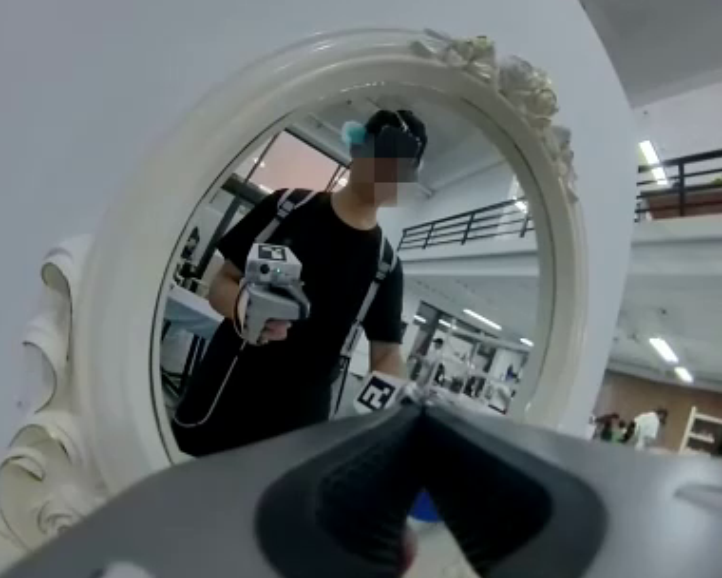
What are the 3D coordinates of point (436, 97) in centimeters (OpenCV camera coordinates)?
(7.7, -21.2, 27.0)

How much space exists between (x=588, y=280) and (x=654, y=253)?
2.38 m

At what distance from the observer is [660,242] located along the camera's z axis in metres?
1.51

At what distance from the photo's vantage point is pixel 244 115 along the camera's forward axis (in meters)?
0.18

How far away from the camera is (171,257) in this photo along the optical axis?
0.20 m

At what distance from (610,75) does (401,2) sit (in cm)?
68.6

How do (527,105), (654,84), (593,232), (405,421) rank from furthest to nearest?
(654,84), (593,232), (527,105), (405,421)

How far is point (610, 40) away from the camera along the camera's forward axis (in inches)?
71.81

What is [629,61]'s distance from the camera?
1.76 metres

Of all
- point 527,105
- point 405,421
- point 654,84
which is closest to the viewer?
point 405,421

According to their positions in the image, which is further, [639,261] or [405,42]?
[639,261]

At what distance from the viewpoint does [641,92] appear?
179.8 centimetres

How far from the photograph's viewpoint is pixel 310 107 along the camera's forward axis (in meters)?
0.23

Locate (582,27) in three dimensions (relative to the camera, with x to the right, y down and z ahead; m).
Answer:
(0.516, -0.643, 0.402)

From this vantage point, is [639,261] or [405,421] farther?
[639,261]

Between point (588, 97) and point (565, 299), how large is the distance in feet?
1.46

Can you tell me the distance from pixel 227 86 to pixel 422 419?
0.24 m

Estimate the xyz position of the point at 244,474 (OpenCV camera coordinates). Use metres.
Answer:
(-0.030, 0.046, 0.066)

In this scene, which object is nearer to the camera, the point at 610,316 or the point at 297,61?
the point at 297,61

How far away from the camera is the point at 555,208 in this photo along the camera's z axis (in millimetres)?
320

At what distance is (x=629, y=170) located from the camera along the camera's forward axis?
1.591ft

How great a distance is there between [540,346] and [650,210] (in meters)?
3.01

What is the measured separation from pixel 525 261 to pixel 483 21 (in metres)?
3.00
